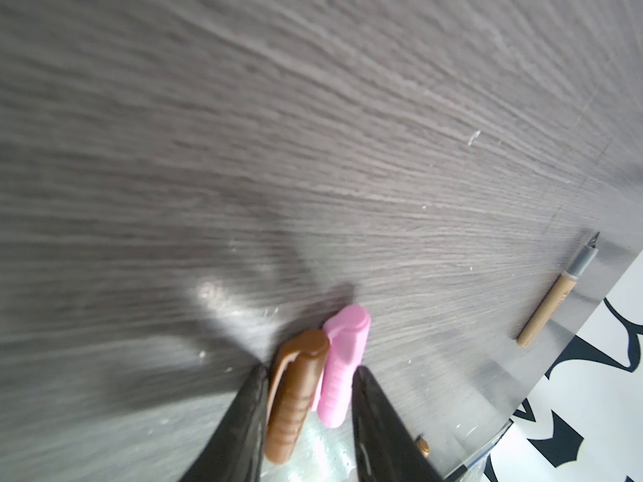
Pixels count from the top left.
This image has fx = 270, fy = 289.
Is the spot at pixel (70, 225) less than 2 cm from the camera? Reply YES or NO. NO
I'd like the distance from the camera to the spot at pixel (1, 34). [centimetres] 3.3 cm
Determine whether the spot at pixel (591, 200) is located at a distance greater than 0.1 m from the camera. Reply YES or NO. YES
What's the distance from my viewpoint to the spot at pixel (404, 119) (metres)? 0.078 m
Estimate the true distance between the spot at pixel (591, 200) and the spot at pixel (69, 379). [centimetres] 30.3 cm
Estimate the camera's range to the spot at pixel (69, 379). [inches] 2.4 in
